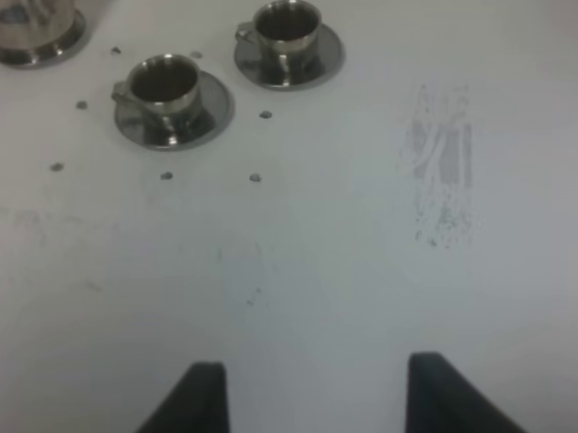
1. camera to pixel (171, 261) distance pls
441 millimetres
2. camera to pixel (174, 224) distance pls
461 millimetres
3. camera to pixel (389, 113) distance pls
521 millimetres
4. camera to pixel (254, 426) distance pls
363 millimetres
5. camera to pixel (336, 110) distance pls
528 millimetres
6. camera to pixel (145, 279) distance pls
433 millimetres
